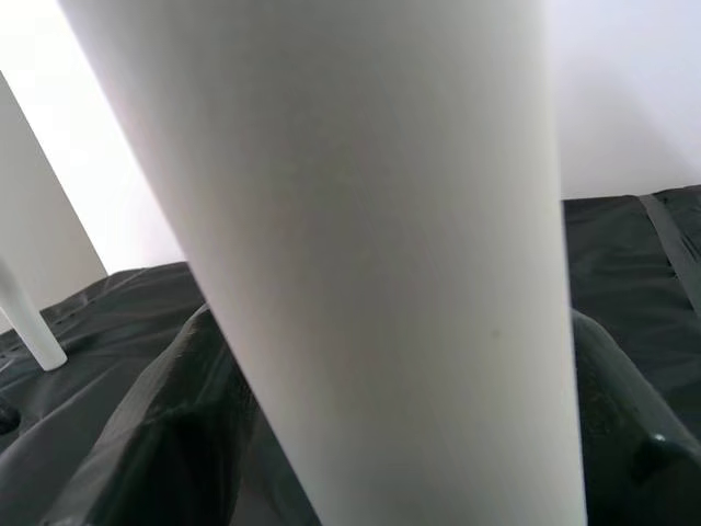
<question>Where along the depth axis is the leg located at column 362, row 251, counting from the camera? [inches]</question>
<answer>about 2.1 in</answer>
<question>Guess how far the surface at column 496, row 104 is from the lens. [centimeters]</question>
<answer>about 5.0 cm</answer>
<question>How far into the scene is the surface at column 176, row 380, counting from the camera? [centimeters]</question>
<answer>about 6.2 cm</answer>
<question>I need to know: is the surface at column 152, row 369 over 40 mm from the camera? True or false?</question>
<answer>true</answer>
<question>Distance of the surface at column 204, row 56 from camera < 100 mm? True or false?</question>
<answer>true</answer>
